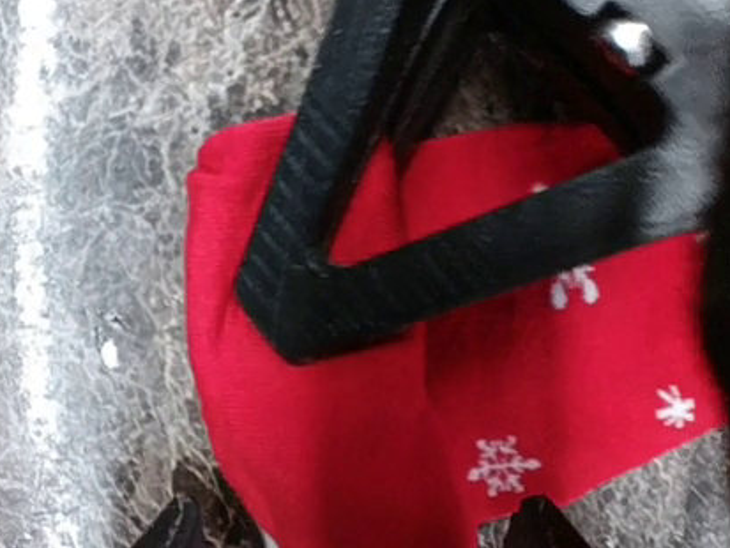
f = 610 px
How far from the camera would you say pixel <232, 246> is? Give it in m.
Pixel <232, 246> sits about 0.092 m away.
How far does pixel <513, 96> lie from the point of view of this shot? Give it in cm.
About 12.3 cm.
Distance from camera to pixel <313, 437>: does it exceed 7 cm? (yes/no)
yes
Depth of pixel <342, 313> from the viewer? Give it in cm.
8.2 cm or so.
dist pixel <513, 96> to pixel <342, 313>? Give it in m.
I get 0.069 m.
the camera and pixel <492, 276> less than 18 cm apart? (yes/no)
yes
